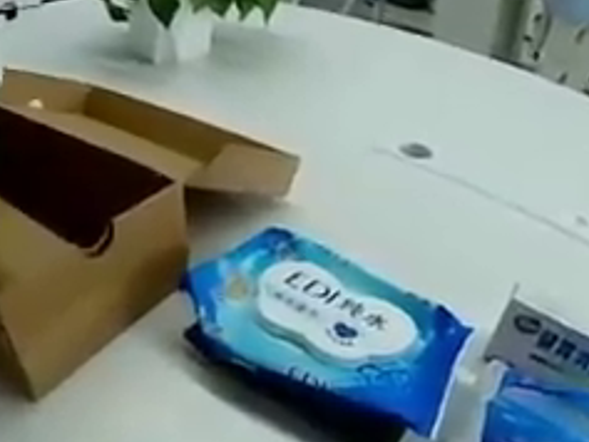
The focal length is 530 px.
Q: To get to the blue soft tissue pack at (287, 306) in this view, which way must the small carton at (58, 157) slide, left or right?
A: right
Q: In the picture, does the path from the small carton at (58, 157) to the blue soft tissue pack go down or up?
A: down
